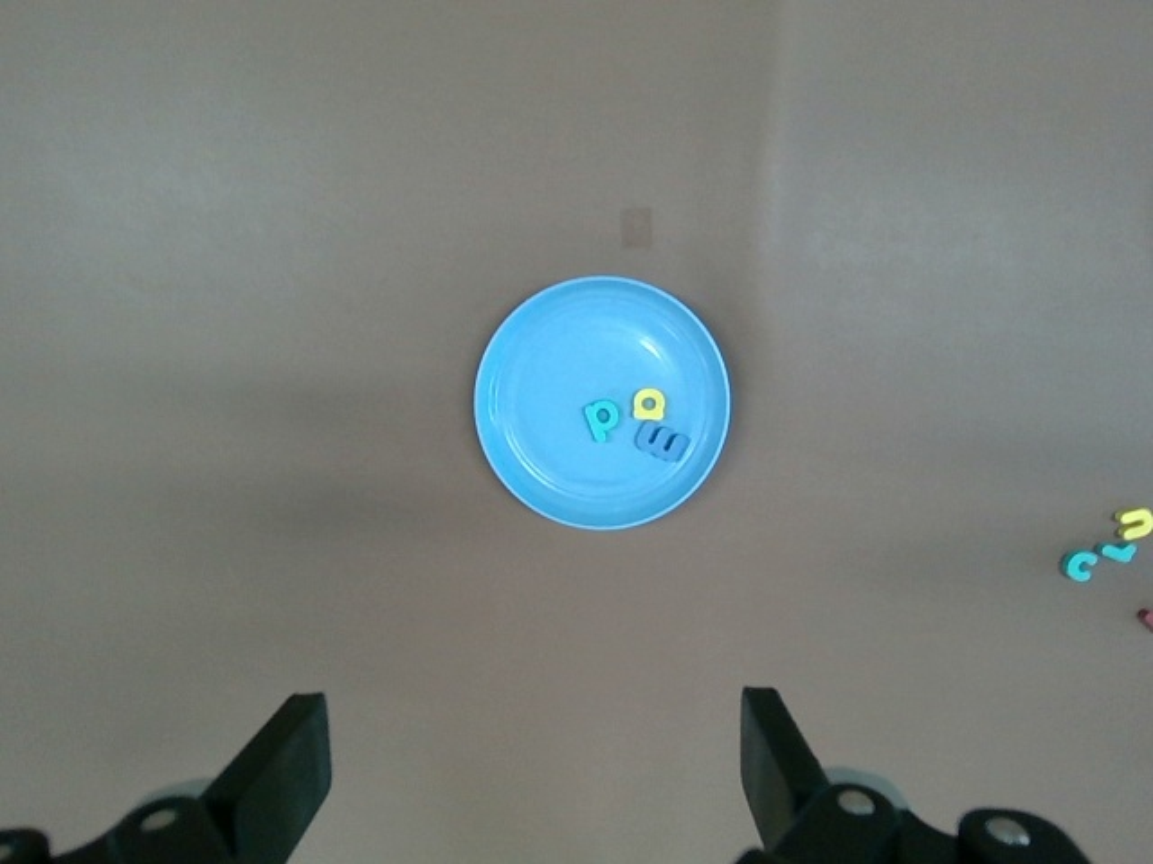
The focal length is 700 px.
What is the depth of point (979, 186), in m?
0.53
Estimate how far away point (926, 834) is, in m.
0.10
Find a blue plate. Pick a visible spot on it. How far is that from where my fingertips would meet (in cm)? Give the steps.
Where the fingertips would meet: at (538, 703), depth: about 16.4 cm
Blue plate: at (579, 445), depth: about 56.6 cm
Forward = object depth - fingertip depth = 56.6 - 16.4 = 40.2 cm
Right of the fingertips: about 0.8 cm
Down from the fingertips: about -5.8 cm
Straight-line distance = sqrt(forward^2 + right^2 + down^2) = sqrt(40.2^2 + 0.8^2 + (-5.8)^2) = 40.6 cm
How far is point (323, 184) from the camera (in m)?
0.54
